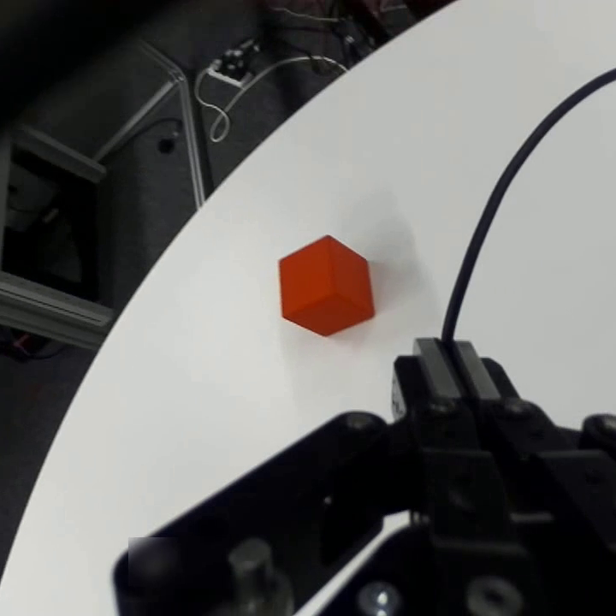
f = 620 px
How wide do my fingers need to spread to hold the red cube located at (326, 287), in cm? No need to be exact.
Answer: ~7 centimetres
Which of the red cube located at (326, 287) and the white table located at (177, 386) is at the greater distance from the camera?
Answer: the white table
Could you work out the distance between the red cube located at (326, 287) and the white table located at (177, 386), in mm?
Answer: ~249 millimetres
